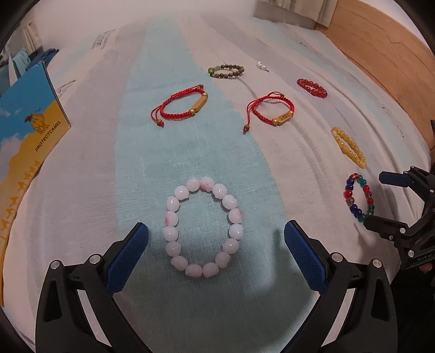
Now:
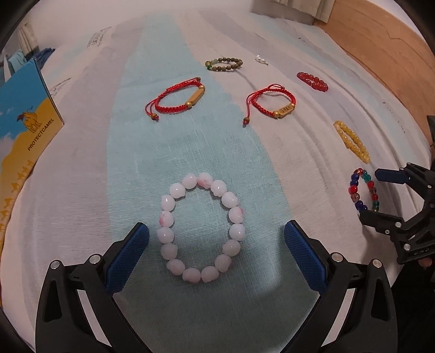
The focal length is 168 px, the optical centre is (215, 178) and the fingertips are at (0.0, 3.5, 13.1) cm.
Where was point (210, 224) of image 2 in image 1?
[211, 224]
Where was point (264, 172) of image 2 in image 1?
[262, 176]
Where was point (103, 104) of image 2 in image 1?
[109, 109]
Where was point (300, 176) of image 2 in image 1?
[296, 180]
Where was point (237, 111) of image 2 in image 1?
[238, 118]
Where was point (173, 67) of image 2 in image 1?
[176, 73]
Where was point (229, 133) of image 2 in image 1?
[230, 140]
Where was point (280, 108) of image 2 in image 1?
[279, 116]
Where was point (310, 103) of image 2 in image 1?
[308, 110]
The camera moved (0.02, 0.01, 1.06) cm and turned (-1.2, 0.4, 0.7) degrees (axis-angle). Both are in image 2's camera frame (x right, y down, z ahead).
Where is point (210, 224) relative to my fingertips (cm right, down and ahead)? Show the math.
Match in image 1: (211, 224)
Lens distortion: small
With the camera's turn undone = (211, 224) rotated by (1.2, -0.4, -0.7) degrees = (210, 220)
Parallax in y = 220 − 224 = -4 px, too small to triangulate
Depth ≈ 11.5 cm
Right of the camera = (x − centre x) × depth / focal length = (210 − 215) × 11.5 / 168 = -0.3 cm
Down from the camera = (y − centre y) × depth / focal length = (224 − 178) × 11.5 / 168 = 3.1 cm
From the fingertips = (right, down, depth) − fingertips = (-0.3, 3.1, 11.5) − (0.0, 3.5, 13.1) = (-0.3, -0.4, -1.6) cm
Would the fingertips close on that exact spot? yes
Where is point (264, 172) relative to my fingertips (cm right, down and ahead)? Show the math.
Match in image 1: (262, 176)
Lens distortion: small
With the camera's turn undone = (262, 176) rotated by (1.2, -0.4, -0.7) degrees = (261, 172)
Parallax in x = 261 − 264 = -3 px, too small to triangulate
Depth ≈ 13.8 cm
Right of the camera ≈ 4.2 cm
Down from the camera ≈ -0.6 cm
From the fingertips = (right, down, depth) − fingertips = (4.2, -0.6, 13.8) − (0.0, 3.5, 13.1) = (4.2, -4.1, 0.7) cm
Would the fingertips close on that exact spot? no
